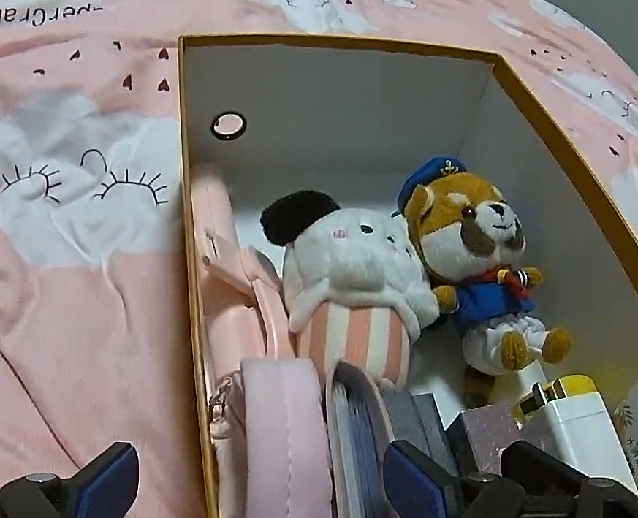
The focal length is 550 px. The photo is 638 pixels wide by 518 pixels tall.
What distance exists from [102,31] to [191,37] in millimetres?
281

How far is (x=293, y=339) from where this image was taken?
273mm

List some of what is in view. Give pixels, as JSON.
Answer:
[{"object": "pink pouch", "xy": [284, 456]}]

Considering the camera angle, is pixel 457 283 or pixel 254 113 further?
pixel 254 113

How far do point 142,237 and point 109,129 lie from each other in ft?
0.37

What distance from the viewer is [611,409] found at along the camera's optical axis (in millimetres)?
259

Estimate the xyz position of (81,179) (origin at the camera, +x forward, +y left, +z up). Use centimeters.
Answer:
(37.2, 17.3, 6.2)

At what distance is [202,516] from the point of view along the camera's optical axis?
22.8 centimetres

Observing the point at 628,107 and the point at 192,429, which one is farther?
the point at 628,107

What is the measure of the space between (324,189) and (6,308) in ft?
0.75

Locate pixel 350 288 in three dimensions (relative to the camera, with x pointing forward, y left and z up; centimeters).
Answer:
(26.1, -1.5, -1.4)

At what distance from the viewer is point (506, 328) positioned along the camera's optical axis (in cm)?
27.4

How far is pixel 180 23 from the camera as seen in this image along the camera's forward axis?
1.862 feet

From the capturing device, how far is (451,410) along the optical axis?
288 mm

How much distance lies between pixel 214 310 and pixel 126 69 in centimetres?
26.1

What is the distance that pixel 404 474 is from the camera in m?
0.12

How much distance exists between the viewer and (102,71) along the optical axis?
0.41 m
